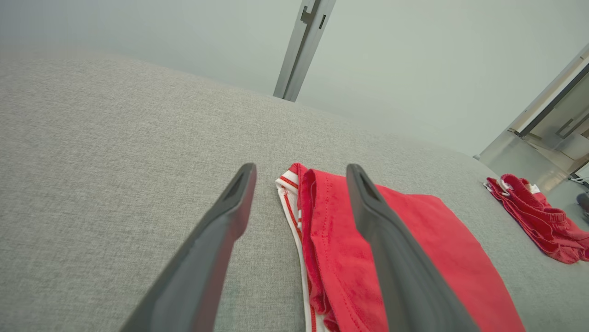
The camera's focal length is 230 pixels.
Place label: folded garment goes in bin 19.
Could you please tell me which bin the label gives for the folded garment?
Bin 19
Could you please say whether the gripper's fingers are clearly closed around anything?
No, the fingers are apart and do not appear to be gripping anything.
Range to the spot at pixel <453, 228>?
22.1 cm
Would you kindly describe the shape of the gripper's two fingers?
They are long and narrow, with blunt, rounded tips.
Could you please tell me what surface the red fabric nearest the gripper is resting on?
It is resting on a grey, textured surface that looks like fabric.
